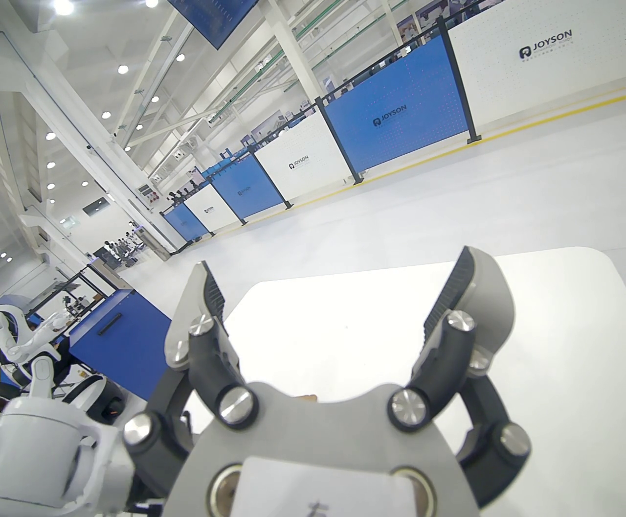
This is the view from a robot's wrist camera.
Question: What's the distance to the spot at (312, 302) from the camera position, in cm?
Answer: 67.7 cm.

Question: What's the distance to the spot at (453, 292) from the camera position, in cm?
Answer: 8.6 cm.

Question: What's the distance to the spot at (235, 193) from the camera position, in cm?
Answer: 455.3 cm.

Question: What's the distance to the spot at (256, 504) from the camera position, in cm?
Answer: 4.2 cm.

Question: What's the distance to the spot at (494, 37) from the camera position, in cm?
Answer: 188.8 cm.

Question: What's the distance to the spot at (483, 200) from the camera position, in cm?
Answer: 172.2 cm.

